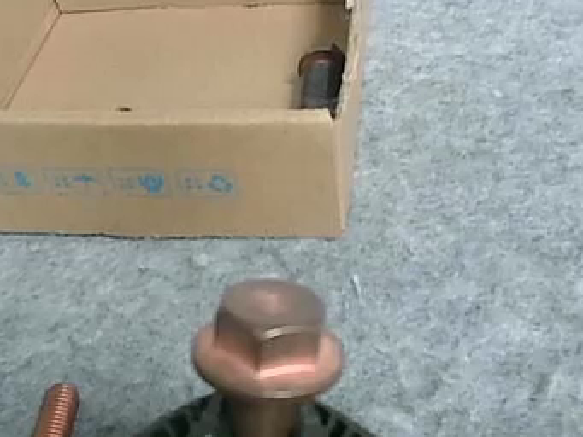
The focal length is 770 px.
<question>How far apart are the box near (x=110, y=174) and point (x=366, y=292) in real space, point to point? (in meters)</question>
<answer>0.090 meters</answer>
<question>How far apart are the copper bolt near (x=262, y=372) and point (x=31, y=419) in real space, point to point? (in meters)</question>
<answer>0.140 meters</answer>
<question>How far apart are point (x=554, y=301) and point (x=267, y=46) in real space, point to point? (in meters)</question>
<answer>0.175 meters</answer>
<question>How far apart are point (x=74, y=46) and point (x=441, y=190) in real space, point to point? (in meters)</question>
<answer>0.187 meters</answer>
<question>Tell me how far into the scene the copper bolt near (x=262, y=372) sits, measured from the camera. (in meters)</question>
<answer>0.109 meters</answer>
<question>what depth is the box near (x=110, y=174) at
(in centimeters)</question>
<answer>24.9 centimeters</answer>
